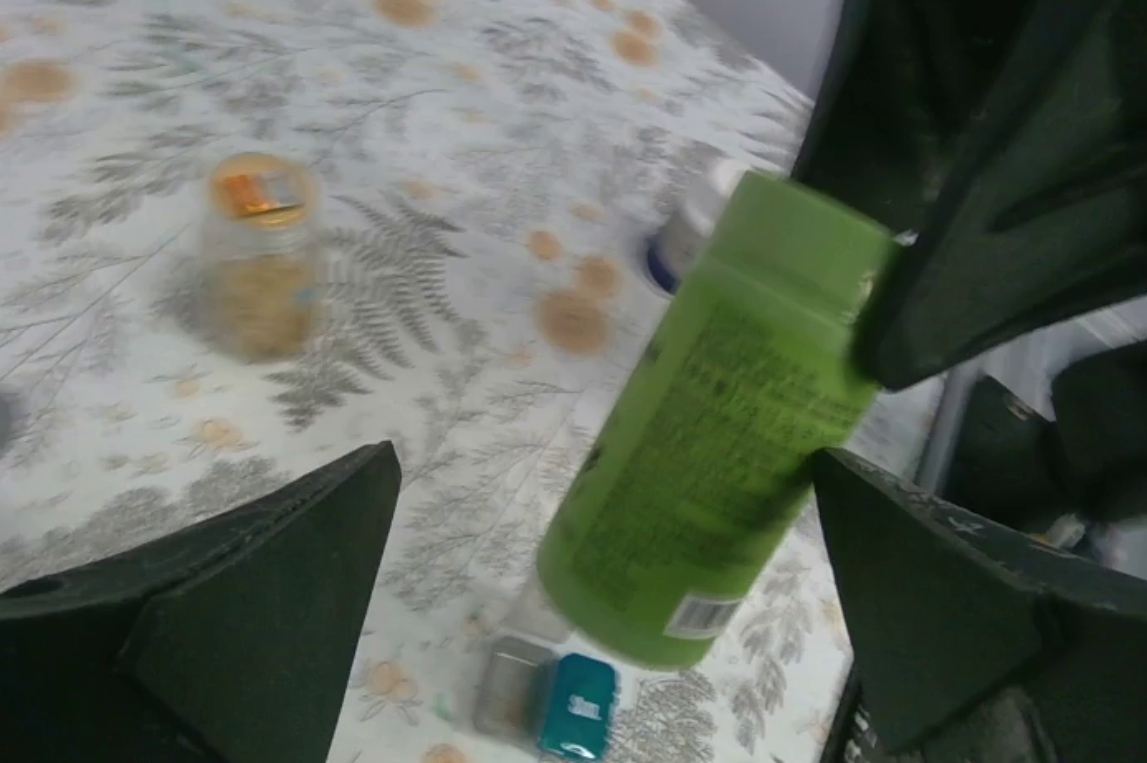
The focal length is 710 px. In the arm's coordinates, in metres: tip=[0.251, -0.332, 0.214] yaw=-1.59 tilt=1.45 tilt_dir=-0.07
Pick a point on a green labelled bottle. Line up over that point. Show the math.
Green labelled bottle: at (747, 392)
Where the gripper would land: (599, 467)
Error right in the picture: about 0.018 m
Error up in the picture: about 0.006 m
Picture right, in the arm's axes = (cos(yaw), sin(yaw)) = (cos(-1.59), sin(-1.59)) = (-0.019, -1.000)
Picture up, in the arm's axes = (-sin(yaw), cos(yaw)) = (1.000, -0.019)
Move = error right * picture right + error up * picture up = 0.018 * (-0.019, -1.000) + 0.006 * (1.000, -0.019) = (0.006, -0.018) m
New position = tip + move = (0.251, -0.332) + (0.006, -0.018) = (0.257, -0.350) m
Length of the move = sqrt(0.006^2 + (-0.018)^2) = 0.019 m
Already lined up (within 0.02 m)? 0.019 < 0.02, so yes
